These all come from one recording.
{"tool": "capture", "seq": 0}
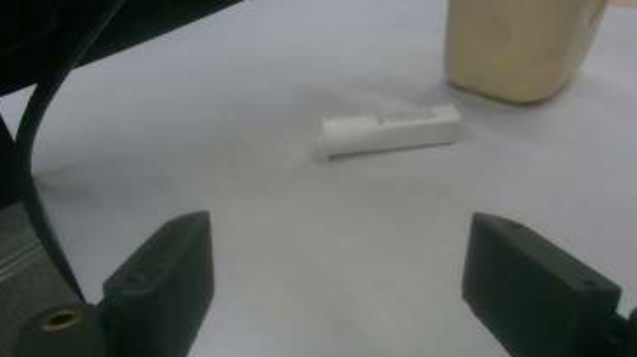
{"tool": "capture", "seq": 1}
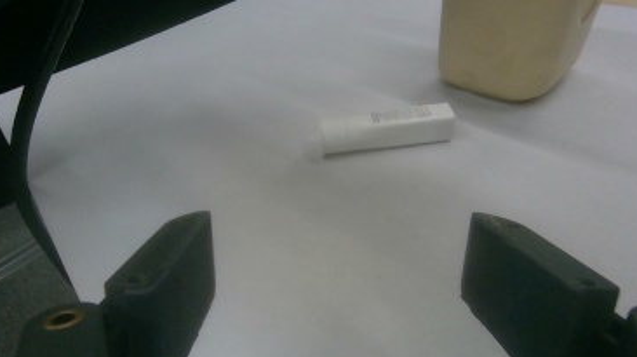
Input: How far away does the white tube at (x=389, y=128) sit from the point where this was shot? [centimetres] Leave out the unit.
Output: 24.5
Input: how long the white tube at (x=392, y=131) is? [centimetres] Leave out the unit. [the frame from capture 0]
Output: 9.2
